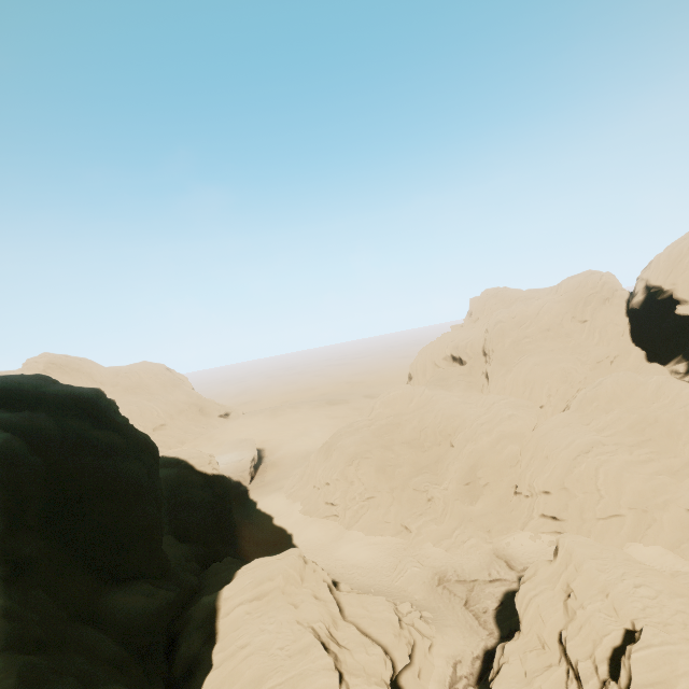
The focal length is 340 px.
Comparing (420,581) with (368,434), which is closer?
(420,581)

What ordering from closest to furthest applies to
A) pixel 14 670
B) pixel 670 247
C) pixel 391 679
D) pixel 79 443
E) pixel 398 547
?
pixel 14 670, pixel 391 679, pixel 79 443, pixel 398 547, pixel 670 247

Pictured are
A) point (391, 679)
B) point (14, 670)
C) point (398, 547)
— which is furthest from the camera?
point (398, 547)

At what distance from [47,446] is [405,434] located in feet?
128

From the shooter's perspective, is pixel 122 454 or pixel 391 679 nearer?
pixel 391 679

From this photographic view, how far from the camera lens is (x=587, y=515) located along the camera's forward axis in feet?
118

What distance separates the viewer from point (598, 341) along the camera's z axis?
52.7m

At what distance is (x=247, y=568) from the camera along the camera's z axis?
26047 mm

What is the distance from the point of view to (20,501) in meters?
21.2

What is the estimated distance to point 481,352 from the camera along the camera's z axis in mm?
60844

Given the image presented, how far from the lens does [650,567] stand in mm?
19812

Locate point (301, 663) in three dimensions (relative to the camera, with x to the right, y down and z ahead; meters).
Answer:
(-2.14, 16.08, 17.36)

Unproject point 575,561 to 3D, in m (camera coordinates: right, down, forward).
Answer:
(13.86, 13.02, 20.67)

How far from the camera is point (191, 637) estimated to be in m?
21.9

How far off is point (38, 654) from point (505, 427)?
143 ft

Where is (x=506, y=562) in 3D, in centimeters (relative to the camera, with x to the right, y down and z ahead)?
(1687, 2270, 3588)

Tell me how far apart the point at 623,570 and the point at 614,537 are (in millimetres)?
20344

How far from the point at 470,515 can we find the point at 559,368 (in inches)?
959

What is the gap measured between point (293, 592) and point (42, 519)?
1766 centimetres

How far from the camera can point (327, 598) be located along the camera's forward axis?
77.0 feet

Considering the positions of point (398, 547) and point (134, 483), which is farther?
point (398, 547)

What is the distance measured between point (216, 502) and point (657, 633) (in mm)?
42899

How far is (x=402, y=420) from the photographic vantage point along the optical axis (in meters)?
50.6
